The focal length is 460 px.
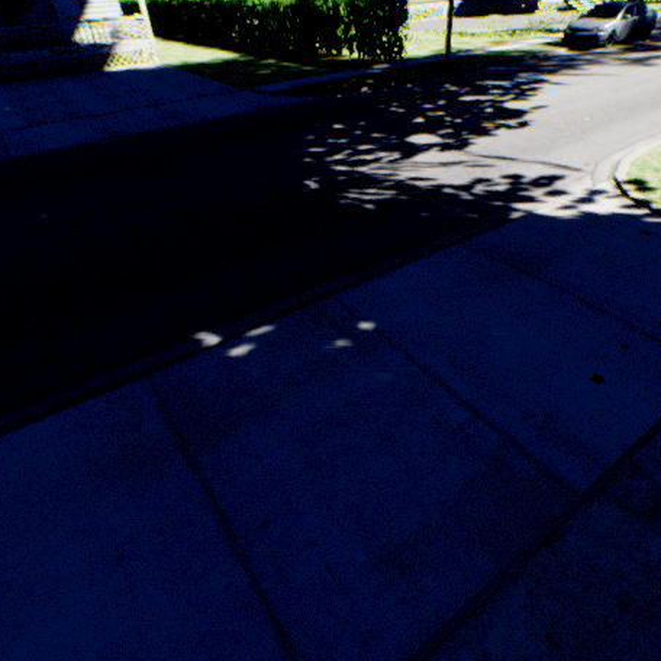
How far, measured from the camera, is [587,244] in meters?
5.98

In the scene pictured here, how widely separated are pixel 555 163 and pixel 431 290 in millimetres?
5173

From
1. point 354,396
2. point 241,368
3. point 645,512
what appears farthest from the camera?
point 241,368

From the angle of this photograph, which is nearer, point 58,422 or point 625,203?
point 58,422

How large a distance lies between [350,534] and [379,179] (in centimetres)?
667

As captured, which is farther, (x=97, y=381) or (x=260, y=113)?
(x=260, y=113)

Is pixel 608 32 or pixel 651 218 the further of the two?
pixel 608 32

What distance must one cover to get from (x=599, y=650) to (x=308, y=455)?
2.14m

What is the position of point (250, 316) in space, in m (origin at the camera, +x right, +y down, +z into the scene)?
(-0.90, -0.18, 5.30)

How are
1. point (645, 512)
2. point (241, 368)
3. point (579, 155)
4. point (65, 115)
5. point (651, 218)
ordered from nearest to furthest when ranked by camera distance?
point (645, 512)
point (241, 368)
point (651, 218)
point (579, 155)
point (65, 115)

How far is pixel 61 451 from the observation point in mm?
4014

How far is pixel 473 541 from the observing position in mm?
3182

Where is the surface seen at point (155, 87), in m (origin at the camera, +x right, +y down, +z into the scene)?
(-6.61, -9.28, 17.22)

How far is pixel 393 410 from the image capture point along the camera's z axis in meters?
4.04

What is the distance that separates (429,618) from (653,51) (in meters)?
23.6

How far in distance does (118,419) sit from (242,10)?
2883 centimetres

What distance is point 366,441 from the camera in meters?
3.82

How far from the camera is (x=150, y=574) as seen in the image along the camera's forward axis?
3.16m

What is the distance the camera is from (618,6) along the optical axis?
60.9ft

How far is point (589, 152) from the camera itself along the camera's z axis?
884 cm

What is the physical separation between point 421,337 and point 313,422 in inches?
58.1

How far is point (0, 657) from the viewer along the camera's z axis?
2.88m

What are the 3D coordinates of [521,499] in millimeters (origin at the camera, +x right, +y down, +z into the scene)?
(1373, 1195, 3378)
